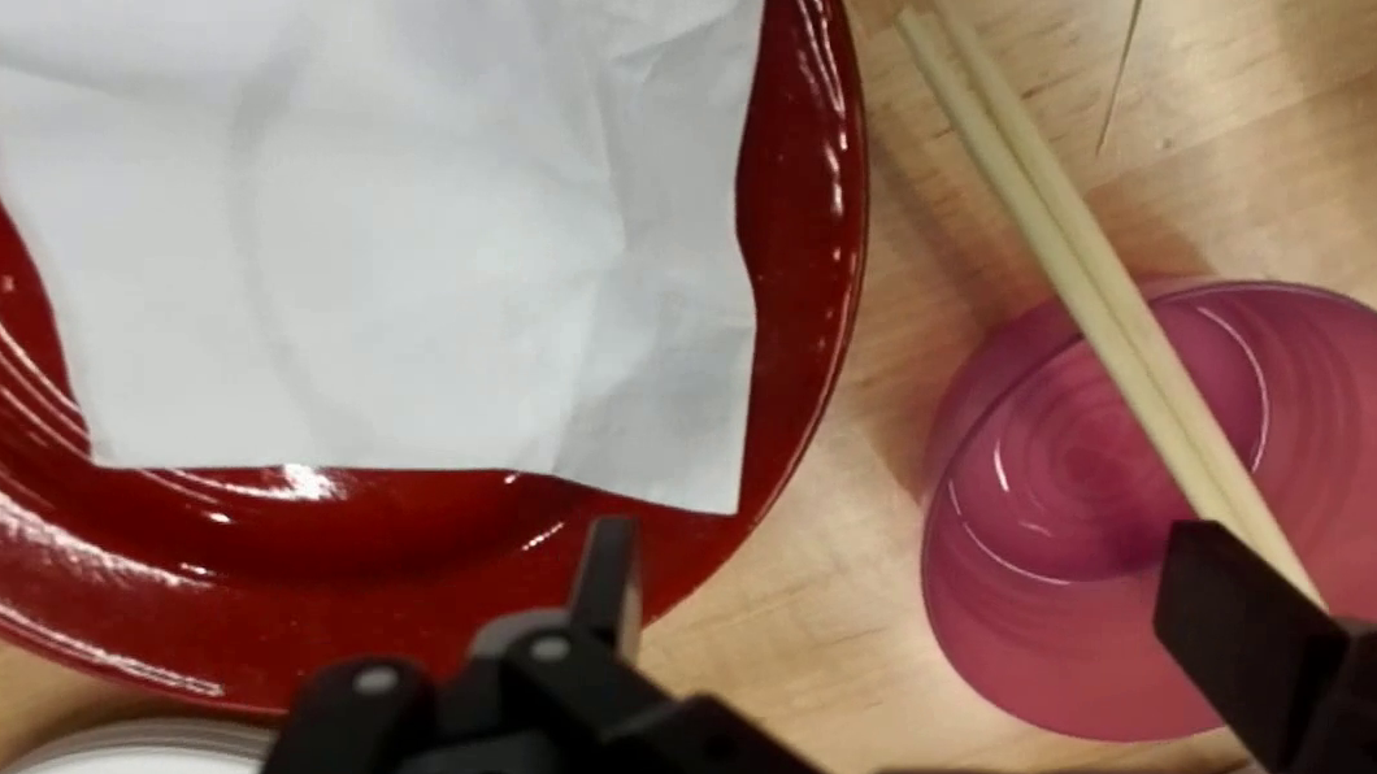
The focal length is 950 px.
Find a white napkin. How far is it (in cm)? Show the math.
Pixel: (365, 185)
Edges: (27, 246), (737, 246)
Span in pixels = 737 − 27 = 710 px
Actual span ≈ 15.9 cm
Distance = focal length × actual span / span in pixels = 950 × 15.9 / 710 = 21.3 cm
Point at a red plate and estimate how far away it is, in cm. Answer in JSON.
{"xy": [191, 581], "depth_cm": 24.5}
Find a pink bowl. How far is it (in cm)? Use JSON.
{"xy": [1058, 503], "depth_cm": 25.8}
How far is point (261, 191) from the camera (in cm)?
20.9
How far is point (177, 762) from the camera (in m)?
0.262
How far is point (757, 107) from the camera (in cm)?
19.2
